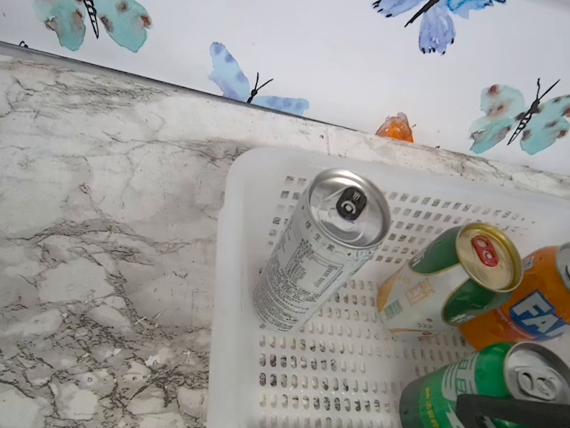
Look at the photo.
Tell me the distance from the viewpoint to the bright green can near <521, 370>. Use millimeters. Roughly 224 mm
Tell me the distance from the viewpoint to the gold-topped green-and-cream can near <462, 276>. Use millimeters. Roughly 265 mm
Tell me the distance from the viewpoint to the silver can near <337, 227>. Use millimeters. Roughly 215 mm
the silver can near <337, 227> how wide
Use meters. Roughly 0.050 m
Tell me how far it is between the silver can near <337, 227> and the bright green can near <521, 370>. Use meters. Roughly 0.138 m
